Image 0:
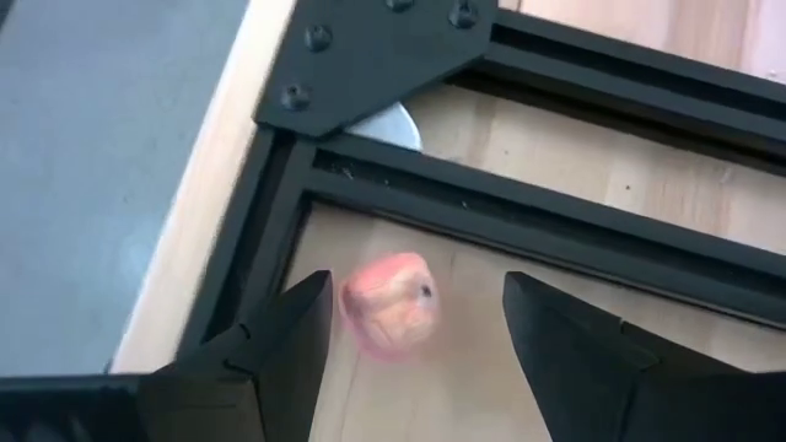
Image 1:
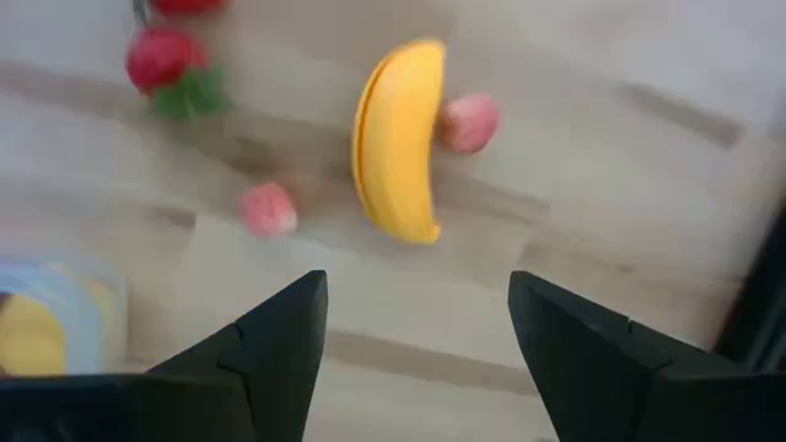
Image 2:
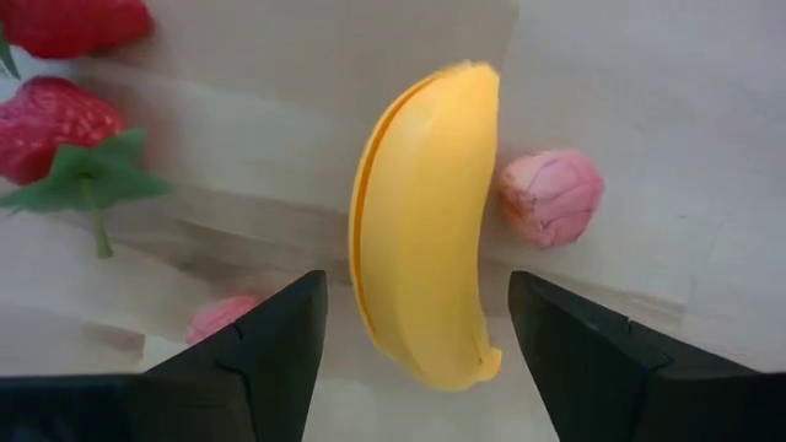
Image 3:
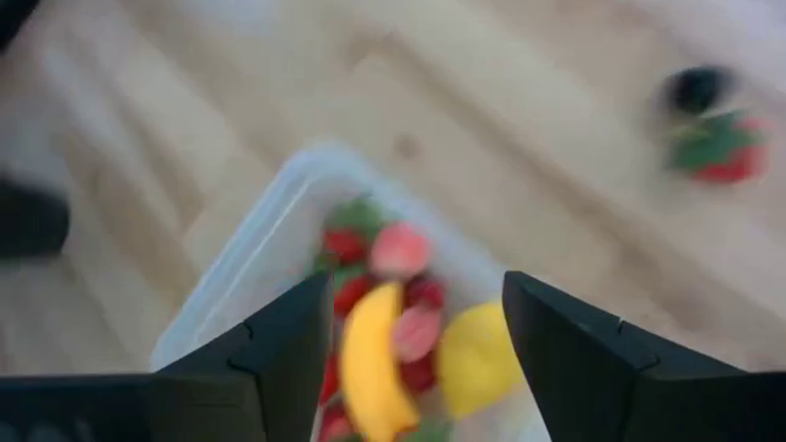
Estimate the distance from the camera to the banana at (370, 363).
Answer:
8.7 inches
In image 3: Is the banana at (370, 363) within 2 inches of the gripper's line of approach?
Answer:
no
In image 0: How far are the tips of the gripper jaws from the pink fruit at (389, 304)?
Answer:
0.5 inches
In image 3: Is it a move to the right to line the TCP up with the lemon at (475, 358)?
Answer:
yes
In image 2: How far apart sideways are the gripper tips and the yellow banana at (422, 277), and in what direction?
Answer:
0.1 inches left
